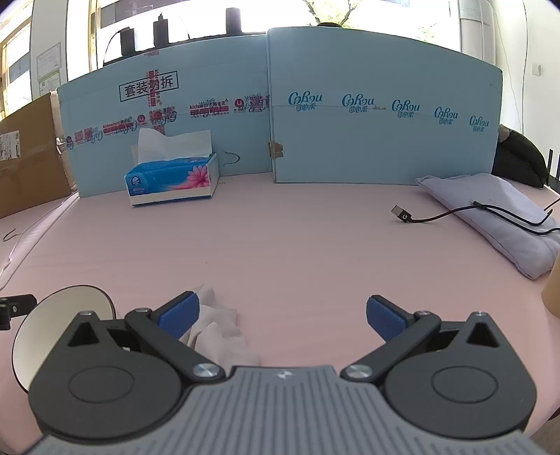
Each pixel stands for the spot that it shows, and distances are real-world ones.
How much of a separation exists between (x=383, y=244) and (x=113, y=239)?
1.248 feet

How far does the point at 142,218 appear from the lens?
383 mm

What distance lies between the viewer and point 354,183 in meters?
0.463

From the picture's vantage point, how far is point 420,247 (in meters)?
0.291

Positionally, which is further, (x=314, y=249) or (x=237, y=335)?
(x=314, y=249)

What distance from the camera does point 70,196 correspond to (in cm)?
51.0

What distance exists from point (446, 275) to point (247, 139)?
41.4cm

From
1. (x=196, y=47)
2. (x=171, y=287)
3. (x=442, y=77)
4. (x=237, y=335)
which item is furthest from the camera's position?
(x=196, y=47)

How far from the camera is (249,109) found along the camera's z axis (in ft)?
1.480

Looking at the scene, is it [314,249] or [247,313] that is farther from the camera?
[314,249]

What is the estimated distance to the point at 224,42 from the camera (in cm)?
37.7

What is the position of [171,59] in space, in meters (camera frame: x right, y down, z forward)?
(-0.210, -0.326, 0.380)

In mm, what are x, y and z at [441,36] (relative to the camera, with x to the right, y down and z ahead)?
(1265, -1549, 1324)

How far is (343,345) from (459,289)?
146mm

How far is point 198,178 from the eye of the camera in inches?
15.92

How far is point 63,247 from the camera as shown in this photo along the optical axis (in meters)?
0.316

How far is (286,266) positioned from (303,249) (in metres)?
0.037
